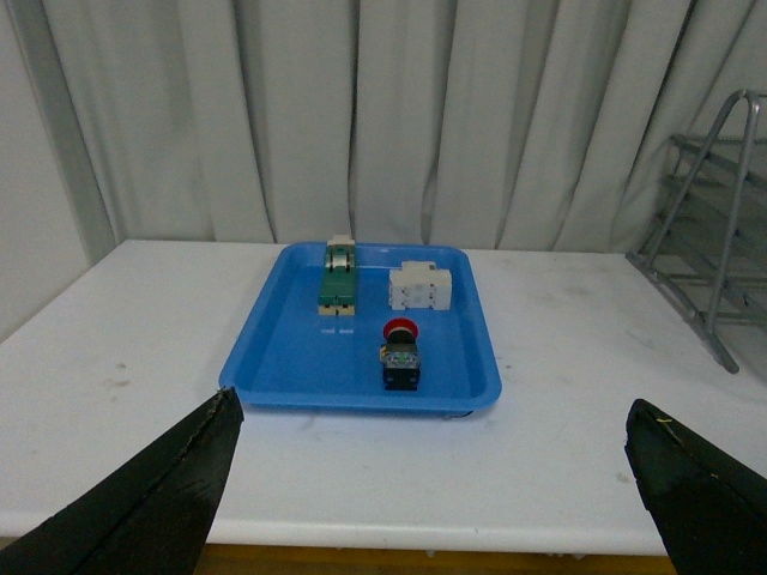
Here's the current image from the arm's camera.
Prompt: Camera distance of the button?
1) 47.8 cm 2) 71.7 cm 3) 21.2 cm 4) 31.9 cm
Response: 1)

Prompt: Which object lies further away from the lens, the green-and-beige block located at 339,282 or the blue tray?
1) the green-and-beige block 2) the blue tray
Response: 1)

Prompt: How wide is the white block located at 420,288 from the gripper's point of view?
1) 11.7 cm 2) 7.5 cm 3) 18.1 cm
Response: 2)

